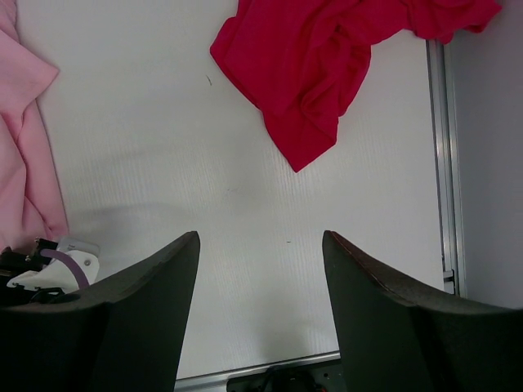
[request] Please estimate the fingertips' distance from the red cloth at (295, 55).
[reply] About 0.295 m.
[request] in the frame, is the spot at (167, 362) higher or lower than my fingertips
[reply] Lower.
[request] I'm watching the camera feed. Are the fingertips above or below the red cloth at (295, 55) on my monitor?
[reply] Below.
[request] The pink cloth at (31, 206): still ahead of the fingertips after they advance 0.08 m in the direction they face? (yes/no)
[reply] Yes.
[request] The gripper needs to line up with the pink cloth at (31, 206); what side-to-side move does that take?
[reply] Left: 0.292 m.
